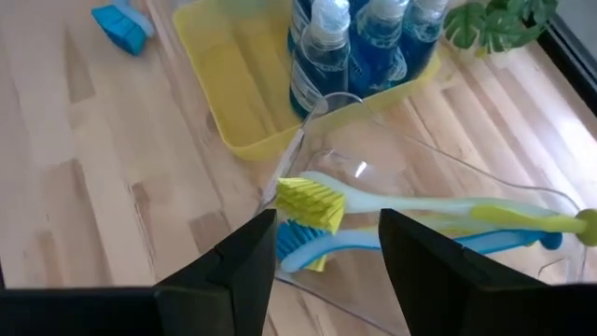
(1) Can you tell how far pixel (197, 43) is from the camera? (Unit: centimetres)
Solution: It's about 37.5 centimetres away.
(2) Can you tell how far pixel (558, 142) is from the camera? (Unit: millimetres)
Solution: Its depth is about 391 millimetres.
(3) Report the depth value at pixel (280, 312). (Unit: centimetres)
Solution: Close to 30.9 centimetres.
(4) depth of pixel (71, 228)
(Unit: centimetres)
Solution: It's 31.7 centimetres away.
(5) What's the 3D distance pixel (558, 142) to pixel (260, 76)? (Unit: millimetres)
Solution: The distance is about 397 millimetres.
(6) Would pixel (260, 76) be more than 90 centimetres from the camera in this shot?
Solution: nope
